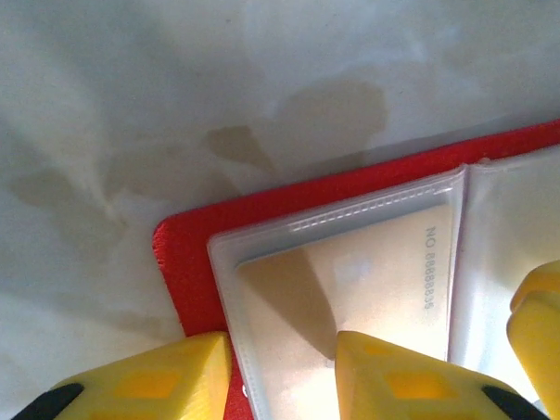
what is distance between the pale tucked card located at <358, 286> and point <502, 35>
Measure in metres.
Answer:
0.066
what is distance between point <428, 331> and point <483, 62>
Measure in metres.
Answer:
0.072
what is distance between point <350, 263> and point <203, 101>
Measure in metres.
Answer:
0.049
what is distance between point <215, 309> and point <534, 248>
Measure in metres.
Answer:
0.093
